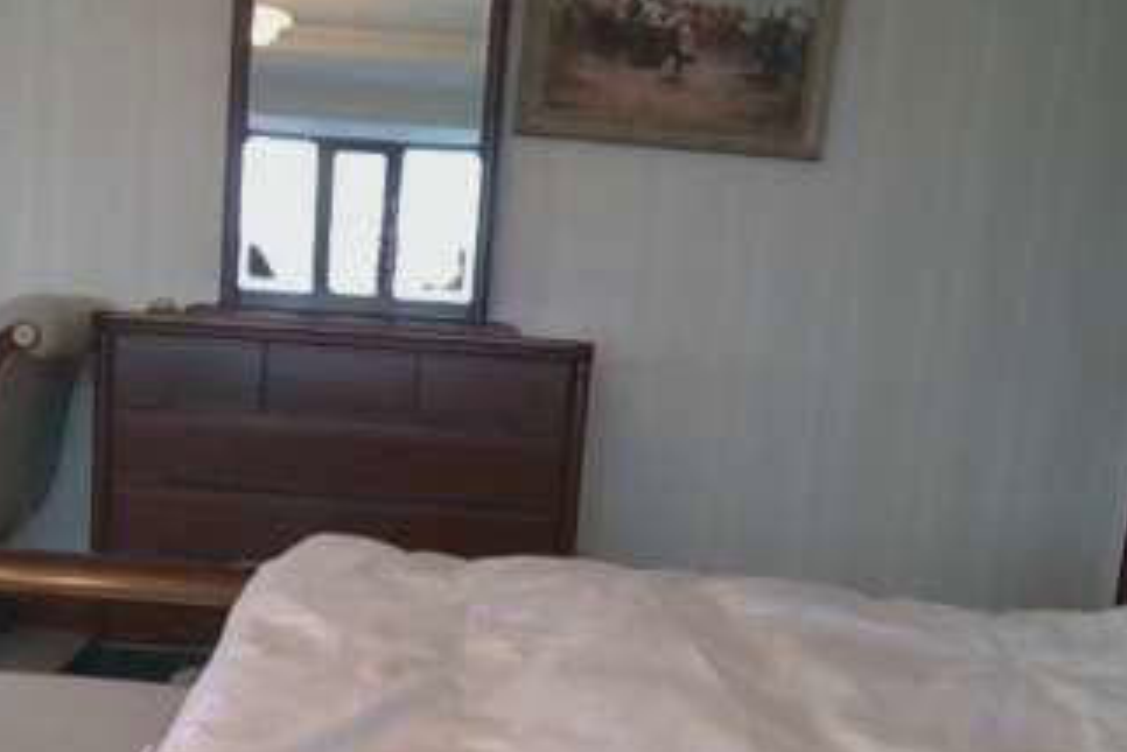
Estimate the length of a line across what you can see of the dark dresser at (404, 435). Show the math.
True span ≈ 113.9 cm
Edge pixels: (96, 435), (582, 435)
Apparent span = 582 - 96 = 486 px
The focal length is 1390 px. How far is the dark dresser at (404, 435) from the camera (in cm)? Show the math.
Depth = focal length · true span / apparent span = 1390 · 113.9 / 486 = 325.8 cm
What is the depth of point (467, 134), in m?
3.563
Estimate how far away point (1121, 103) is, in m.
3.599
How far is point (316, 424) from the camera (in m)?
3.240
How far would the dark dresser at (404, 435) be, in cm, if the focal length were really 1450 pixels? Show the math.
Depth = focal length · true span / apparent span = 1450 · 113.9 / 486 = 339.8 cm
